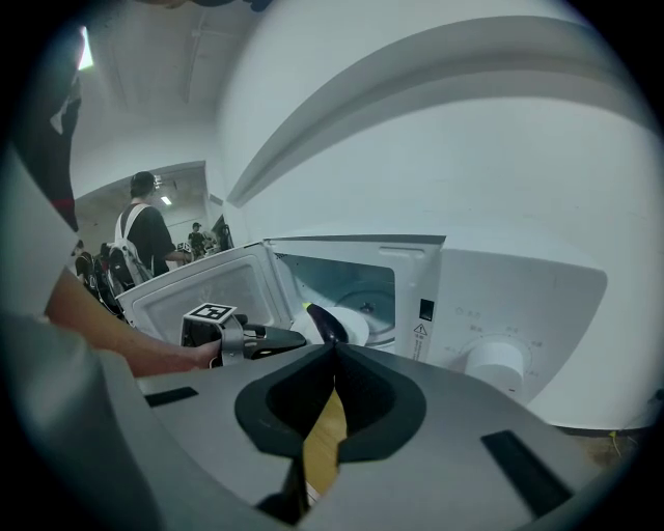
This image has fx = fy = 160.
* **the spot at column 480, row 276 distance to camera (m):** 0.063
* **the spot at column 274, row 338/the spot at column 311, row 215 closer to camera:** spot at column 274, row 338
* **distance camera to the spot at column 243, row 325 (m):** 0.210
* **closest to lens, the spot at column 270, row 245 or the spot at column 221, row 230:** spot at column 270, row 245
